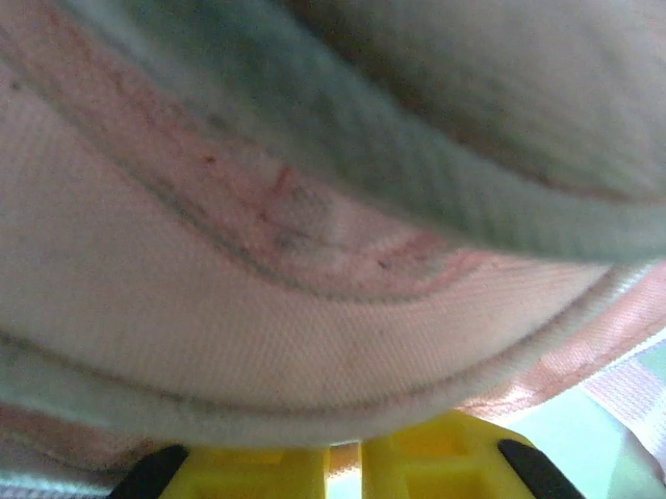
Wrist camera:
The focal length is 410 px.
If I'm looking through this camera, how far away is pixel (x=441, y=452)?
Roughly 6.4 centimetres.
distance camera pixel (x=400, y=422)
Estimated at 6.8 centimetres.
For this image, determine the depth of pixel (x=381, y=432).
6.6 centimetres or so.
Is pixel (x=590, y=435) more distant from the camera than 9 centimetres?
Yes.
